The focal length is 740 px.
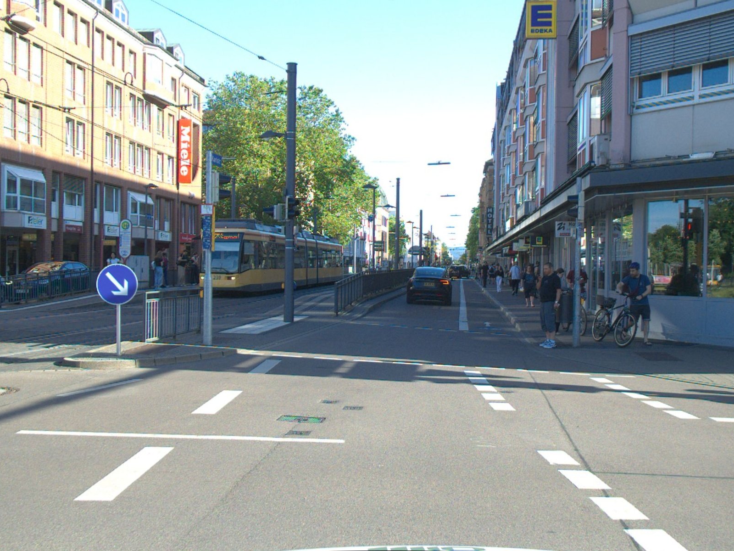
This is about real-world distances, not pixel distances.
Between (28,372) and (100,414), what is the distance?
305cm

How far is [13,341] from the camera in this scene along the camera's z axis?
14.4 metres

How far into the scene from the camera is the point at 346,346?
14317 millimetres

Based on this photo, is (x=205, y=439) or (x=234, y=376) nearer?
(x=205, y=439)

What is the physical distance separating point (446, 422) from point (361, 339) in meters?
8.12

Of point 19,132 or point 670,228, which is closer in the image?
point 670,228

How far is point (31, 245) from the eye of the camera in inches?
2069

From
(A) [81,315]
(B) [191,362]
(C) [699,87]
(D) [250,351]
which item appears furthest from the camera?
(A) [81,315]

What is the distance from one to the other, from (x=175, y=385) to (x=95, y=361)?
1.94m

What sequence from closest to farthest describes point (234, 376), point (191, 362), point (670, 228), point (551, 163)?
point (234, 376), point (191, 362), point (670, 228), point (551, 163)

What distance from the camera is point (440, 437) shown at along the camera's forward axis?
6909mm

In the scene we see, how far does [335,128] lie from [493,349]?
222ft

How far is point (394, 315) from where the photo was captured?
23099 mm

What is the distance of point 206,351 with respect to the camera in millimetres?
12148

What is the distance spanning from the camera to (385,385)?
9.78m

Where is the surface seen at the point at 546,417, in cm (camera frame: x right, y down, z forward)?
(196, 148, 802)

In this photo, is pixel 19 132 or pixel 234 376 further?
pixel 19 132

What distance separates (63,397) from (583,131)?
700 inches

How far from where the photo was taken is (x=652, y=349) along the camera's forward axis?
1483 cm

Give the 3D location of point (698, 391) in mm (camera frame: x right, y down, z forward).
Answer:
(4672, 1555, 10303)

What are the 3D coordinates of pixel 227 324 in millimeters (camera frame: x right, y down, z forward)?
(-3445, 1149, 18461)

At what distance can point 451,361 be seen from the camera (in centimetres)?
1284

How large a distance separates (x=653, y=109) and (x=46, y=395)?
13.6m
